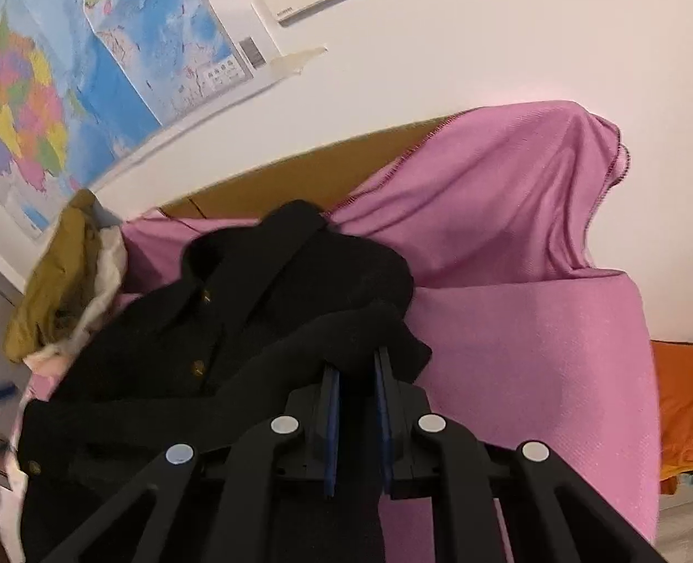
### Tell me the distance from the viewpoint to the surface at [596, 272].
Somewhere near 17.7 cm.

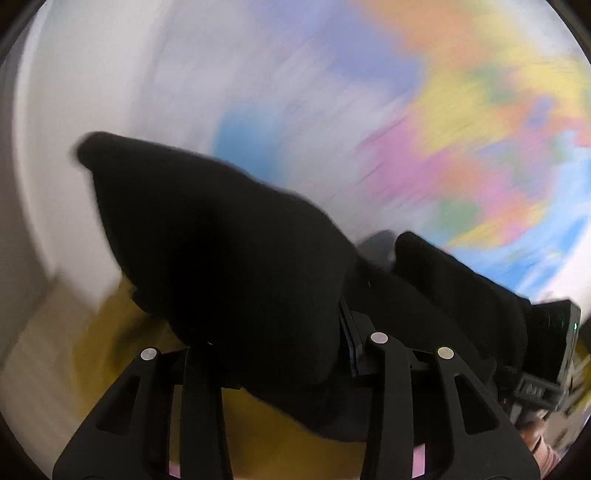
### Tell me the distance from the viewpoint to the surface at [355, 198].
Somewhere near 28.2 cm.

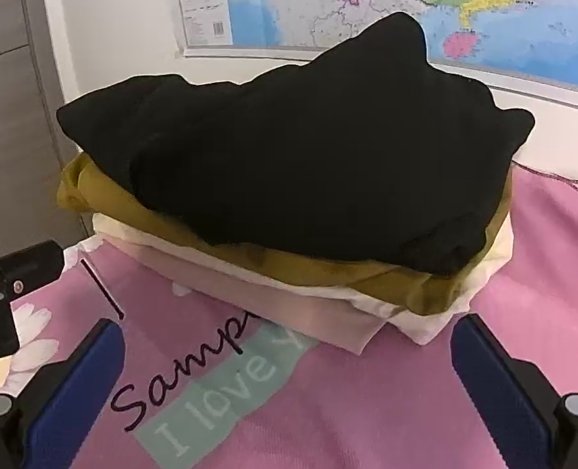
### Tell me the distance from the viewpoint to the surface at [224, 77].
Somewhere near 58.9 cm.

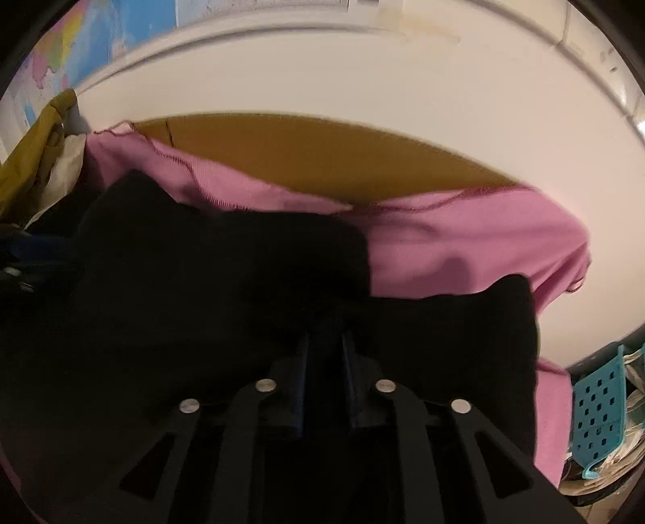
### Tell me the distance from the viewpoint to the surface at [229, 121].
Somewhere near 16.6 cm.

